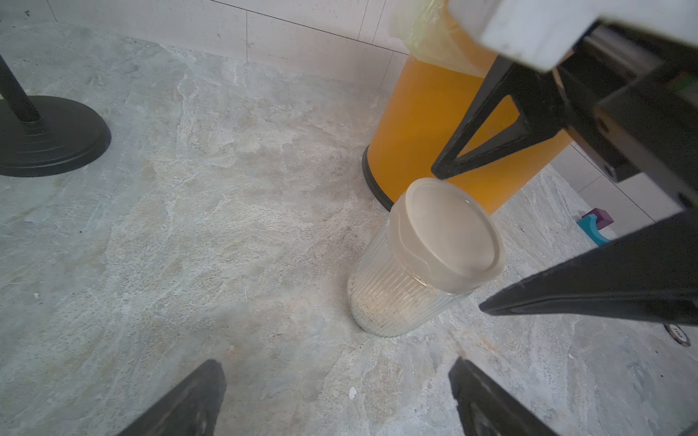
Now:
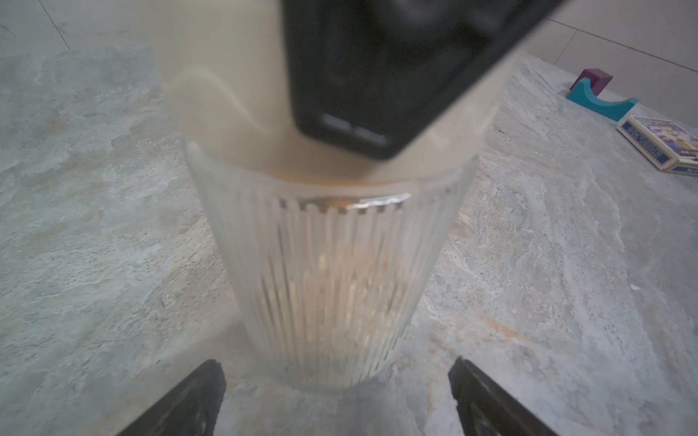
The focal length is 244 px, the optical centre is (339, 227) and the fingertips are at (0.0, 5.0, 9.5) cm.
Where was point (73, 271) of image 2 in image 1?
[271, 221]
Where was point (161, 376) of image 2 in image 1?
[315, 292]
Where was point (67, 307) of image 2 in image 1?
[269, 239]
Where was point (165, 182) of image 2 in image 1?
[313, 185]
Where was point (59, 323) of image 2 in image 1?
[267, 246]
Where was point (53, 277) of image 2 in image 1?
[261, 220]
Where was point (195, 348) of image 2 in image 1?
[331, 286]
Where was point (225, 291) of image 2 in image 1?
[345, 263]
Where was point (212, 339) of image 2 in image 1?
[338, 284]
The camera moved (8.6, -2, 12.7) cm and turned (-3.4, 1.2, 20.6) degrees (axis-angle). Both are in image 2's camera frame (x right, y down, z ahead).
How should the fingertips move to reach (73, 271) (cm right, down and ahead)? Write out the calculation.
Same point in image 1: (271, 221)
Lens distortion: small
Without the rotation = (271, 221) rotated by (3.4, -1.2, -20.6) degrees = (265, 232)
Parallax in x = 265 − 73 = 192 px
Pixels from centre = 265 − 339 = -74 px
Depth = (focal length × move right − pixels from centre × move ahead) ÷ parallax = (244 × 8.6 − (-74) × 12.7) ÷ 192 = (2098.4 − (-939.8)) ÷ 192 = 3038.2 ÷ 192 = 15.8 cm
Right of the camera ≈ -17.2 cm
Down from the camera ≈ 2.6 cm
Offset = (right, down, depth) − fingertips = (-17.2, 2.6, 15.8) − (0.0, 5.0, 9.5) = (-17.2, -2.4, 6.3) cm
Between the fingers? no
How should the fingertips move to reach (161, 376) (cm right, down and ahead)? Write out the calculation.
Same point in image 1: (315, 292)
Lens distortion: small
Without the rotation = (315, 292) rotated by (3.4, -1.2, -20.6) degrees = (332, 282)
Parallax in x = 332 − 161 = 171 px
Pixels from centre = 332 − 339 = -7 px
Depth = (focal length × move right − pixels from centre × move ahead) ÷ parallax = (244 × 8.6 − (-7) × 12.7) ÷ 171 = (2098.4 − (-88.9)) ÷ 171 = 2187.3 ÷ 171 = 12.8 cm
Right of the camera ≈ -9.3 cm
Down from the camera ≈ 7.3 cm
Offset = (right, down, depth) − fingertips = (-9.3, 7.3, 12.8) − (0.0, 5.0, 9.5) = (-9.3, 2.3, 3.3) cm
Between the fingers? no
